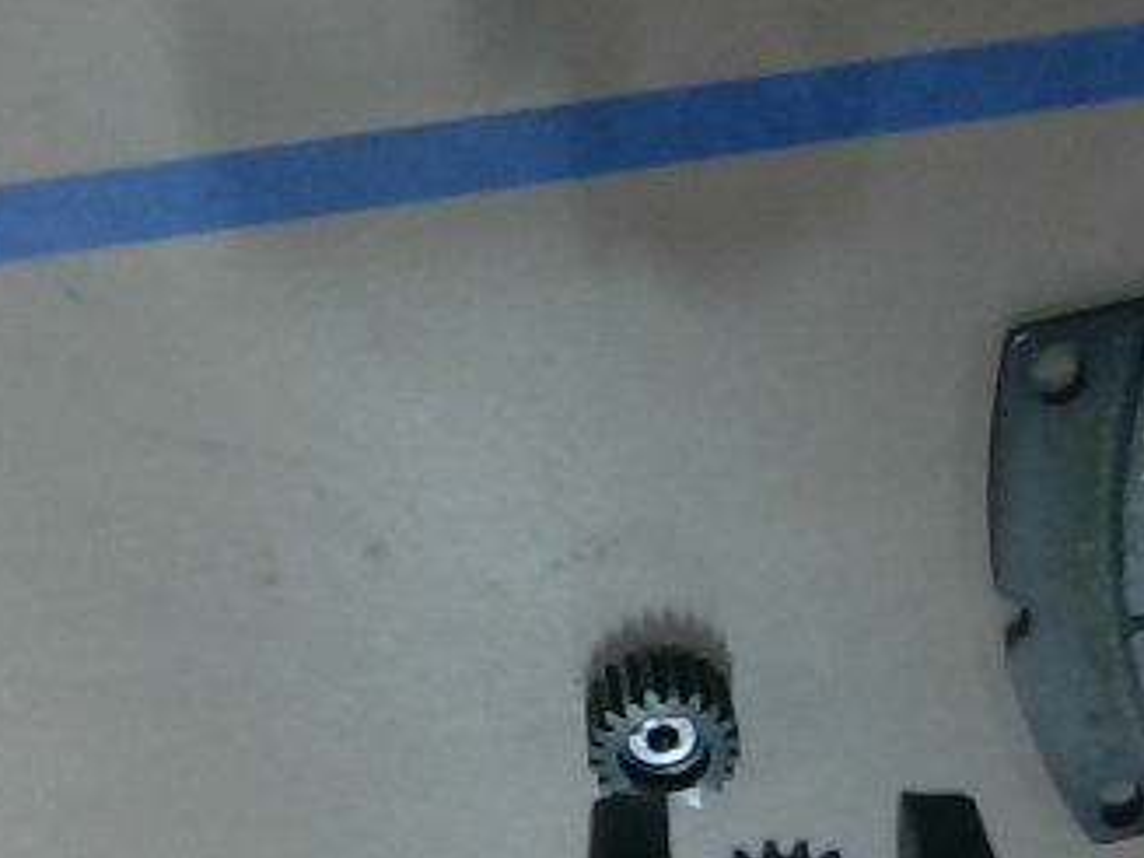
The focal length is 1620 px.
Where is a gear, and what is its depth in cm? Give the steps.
Pixel: (659, 705)
Edges: (589, 719), (736, 719)
Size in the image = 736 - 589 = 147 px
True size: about 2.0 cm
Depth = focal length * true size / size in the image = 1620 * 2.0 / 147 = 22.0 cm
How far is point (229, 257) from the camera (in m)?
0.20
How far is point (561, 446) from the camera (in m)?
0.22
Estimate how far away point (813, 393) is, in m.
0.22
